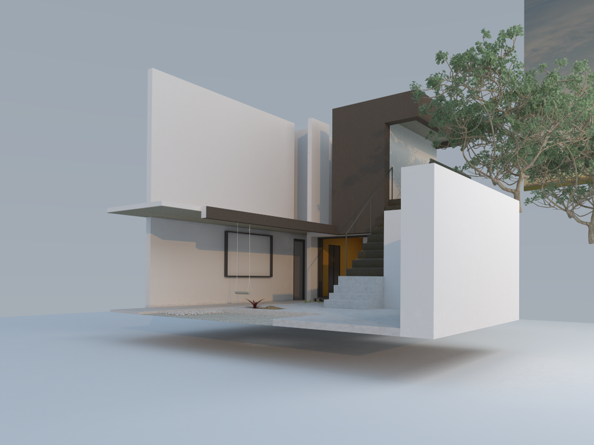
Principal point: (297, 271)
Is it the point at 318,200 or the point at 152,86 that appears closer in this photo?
the point at 152,86

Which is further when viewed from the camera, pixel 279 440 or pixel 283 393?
pixel 283 393

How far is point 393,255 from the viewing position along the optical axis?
11651mm

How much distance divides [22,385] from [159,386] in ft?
5.95

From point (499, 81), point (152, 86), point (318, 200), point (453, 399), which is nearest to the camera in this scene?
point (453, 399)

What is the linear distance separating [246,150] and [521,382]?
10414mm

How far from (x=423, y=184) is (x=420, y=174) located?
144mm

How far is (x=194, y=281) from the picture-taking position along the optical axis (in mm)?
13420

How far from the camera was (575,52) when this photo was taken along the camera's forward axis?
22.1 meters

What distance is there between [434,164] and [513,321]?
12141mm

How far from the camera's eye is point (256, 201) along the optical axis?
1530 centimetres

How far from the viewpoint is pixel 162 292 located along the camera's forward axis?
1261cm

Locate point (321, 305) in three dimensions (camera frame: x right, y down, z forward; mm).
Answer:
(621, 863, 12901)

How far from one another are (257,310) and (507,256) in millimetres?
5103

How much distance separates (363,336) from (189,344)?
431 cm

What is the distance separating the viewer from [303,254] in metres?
17.2

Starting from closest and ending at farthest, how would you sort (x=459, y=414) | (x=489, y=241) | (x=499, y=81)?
(x=459, y=414) < (x=489, y=241) < (x=499, y=81)

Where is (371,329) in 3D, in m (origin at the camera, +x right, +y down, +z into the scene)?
(1.08, 0.85, 7.39)

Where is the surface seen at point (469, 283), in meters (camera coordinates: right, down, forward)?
(2.67, 0.20, 7.91)

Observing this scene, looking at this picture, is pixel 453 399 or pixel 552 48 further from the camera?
pixel 552 48

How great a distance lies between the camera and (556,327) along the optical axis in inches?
603

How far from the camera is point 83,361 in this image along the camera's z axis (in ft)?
28.3

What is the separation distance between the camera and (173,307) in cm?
1223
